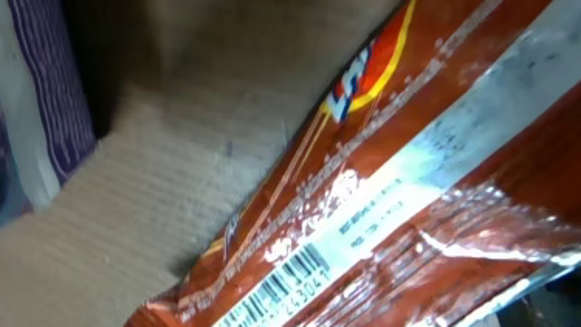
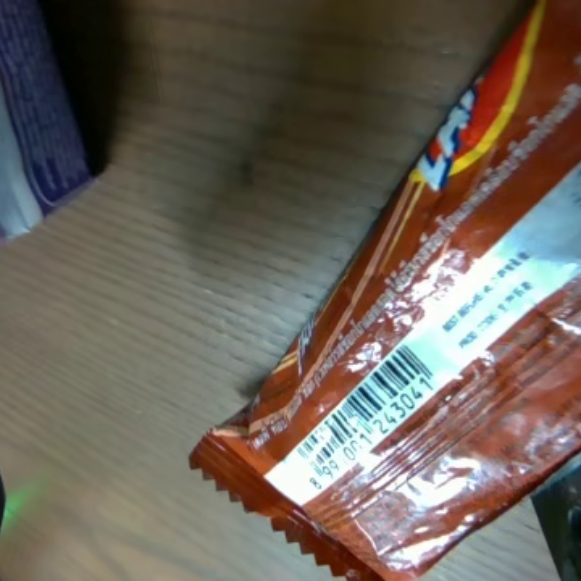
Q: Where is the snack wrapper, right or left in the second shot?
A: right
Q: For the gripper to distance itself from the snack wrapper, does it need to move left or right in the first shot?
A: left
